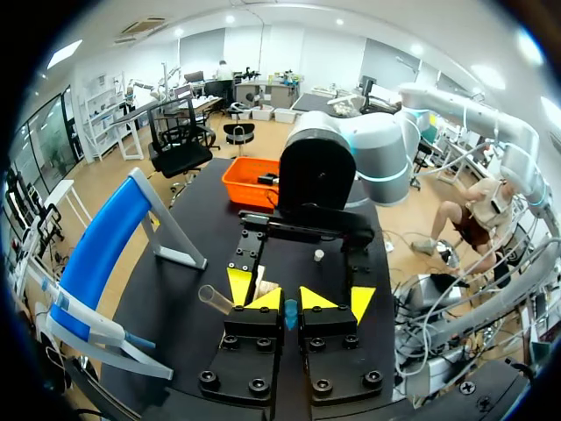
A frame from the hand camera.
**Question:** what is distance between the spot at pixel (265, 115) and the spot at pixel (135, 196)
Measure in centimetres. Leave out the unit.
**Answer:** 358.9

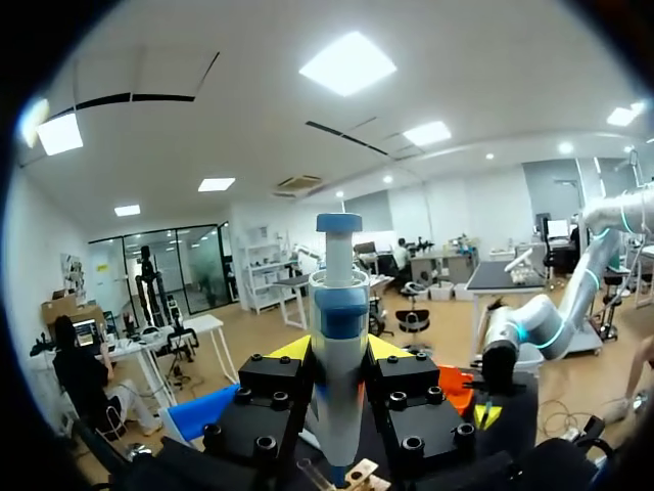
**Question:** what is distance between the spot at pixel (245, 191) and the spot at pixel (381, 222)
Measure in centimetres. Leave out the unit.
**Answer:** 366.1

